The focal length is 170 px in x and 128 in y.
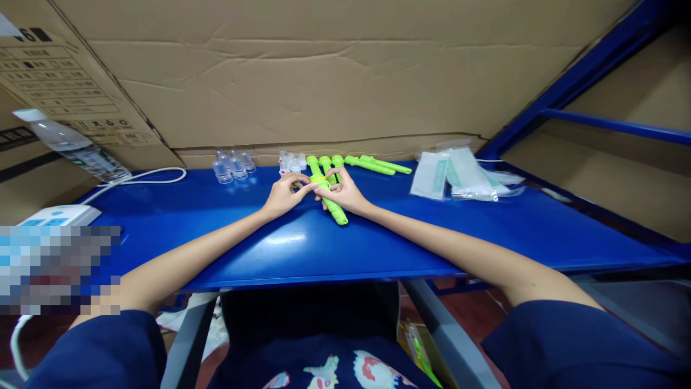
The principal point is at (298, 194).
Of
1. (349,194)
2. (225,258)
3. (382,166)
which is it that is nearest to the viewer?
(225,258)

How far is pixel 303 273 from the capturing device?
0.262m

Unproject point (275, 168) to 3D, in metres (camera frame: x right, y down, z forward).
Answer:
(-0.070, -0.109, 0.530)

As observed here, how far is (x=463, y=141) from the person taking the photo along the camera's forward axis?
491mm

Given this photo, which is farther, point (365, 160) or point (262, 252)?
point (365, 160)

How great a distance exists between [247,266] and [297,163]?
328 mm

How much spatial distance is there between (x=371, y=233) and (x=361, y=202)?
7.8 centimetres

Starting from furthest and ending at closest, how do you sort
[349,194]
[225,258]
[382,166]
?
[382,166] → [349,194] → [225,258]

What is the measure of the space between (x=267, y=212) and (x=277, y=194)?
46 mm

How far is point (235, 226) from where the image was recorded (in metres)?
0.280

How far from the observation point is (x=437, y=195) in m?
0.386

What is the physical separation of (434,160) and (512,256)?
1.158 ft

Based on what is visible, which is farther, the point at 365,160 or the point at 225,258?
the point at 365,160

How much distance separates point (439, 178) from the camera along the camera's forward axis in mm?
427

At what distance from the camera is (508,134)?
1.538 feet

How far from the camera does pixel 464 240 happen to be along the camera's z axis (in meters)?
0.248

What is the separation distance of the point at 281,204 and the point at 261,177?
25.2 cm

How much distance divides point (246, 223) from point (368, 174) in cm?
36.5

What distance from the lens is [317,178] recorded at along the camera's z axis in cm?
35.5

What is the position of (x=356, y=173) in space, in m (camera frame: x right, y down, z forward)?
(0.167, -0.080, 0.482)

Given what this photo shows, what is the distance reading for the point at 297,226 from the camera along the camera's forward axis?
0.333 m

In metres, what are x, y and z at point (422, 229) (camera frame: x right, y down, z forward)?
(0.199, 0.072, 0.273)
